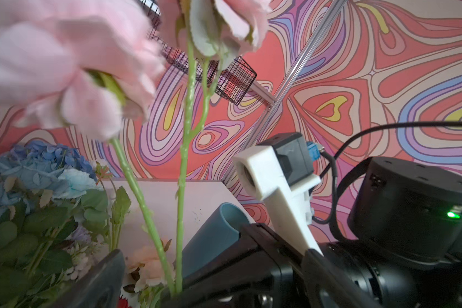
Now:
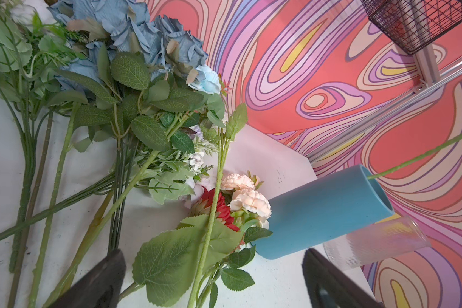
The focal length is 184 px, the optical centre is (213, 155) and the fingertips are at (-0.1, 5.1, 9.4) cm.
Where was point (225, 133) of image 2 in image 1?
[113, 219]
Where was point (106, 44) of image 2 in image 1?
out of view
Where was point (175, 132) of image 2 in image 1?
[44, 255]
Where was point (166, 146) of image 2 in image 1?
[28, 284]
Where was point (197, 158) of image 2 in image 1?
[79, 267]
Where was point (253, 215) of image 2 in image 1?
[160, 285]
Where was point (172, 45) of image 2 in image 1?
[11, 182]
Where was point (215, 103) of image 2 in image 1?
[91, 199]
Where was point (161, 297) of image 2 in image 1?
out of view
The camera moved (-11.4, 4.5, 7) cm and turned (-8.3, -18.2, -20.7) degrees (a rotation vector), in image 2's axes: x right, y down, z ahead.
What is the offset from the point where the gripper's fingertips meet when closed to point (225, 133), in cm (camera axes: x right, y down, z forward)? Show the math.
Same point in image 1: (113, 219)
Lens distortion: small
Corrected for the turn = (113, 219) rotated by (8.3, 18.2, 20.7) degrees = (171, 161)
Disparity in x = 171 - 225 = -54 px
Pixels from centre = 171 - 213 = -42 px
Depth = (focal length * move right - pixels from centre * move ahead) / disparity = (184 * (-11.4) - (-42) * 7) / (-54) = (-2097.6 - (-294)) / (-54) = -1803.6 / (-54) = 33.4 cm
Right of the camera ≈ 2.2 cm
Down from the camera ≈ -3.7 cm
From the fingertips = (right, down, depth) - fingertips = (2.2, -3.7, 33.4) - (-0.1, 5.1, 9.4) = (2.3, -8.8, 24.0) cm
Between the fingers? no
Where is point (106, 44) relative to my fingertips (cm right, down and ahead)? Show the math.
Same point in image 1: out of view, so can't triangulate
Depth ≈ 22.2 cm
Right of the camera ≈ -13.0 cm
Down from the camera ≈ -12.6 cm
From the fingertips = (right, down, depth) - fingertips = (-13.0, -12.6, 22.2) - (-0.1, 5.1, 9.4) = (-12.9, -17.7, 12.8) cm
Between the fingers? no
